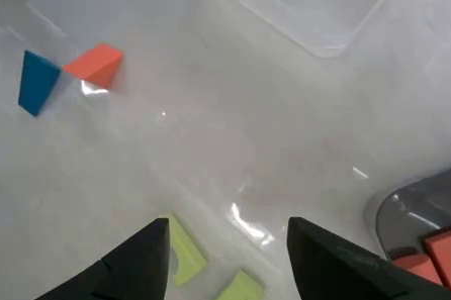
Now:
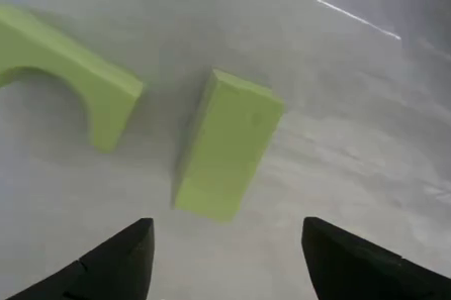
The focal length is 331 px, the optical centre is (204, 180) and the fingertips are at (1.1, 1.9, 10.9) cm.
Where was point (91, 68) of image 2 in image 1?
[187, 252]
